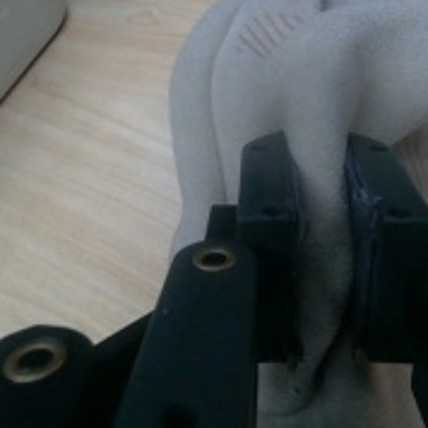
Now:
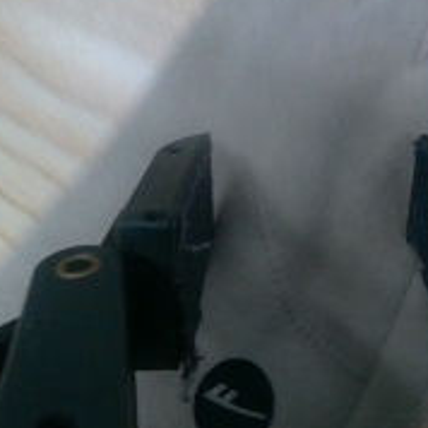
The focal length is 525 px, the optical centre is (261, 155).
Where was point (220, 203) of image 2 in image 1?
moved
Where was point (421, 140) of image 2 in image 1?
on the gripper
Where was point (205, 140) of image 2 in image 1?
on the gripper
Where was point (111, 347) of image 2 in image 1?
on the gripper
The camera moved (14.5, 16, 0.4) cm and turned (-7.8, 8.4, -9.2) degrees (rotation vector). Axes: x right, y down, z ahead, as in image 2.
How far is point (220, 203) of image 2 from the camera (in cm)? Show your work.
In image 1: it moved, so can't triangulate
Depth: about 9.9 cm
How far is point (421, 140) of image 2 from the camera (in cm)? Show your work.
In image 1: it moves with the camera, so can't triangulate
Depth: about 9.4 cm
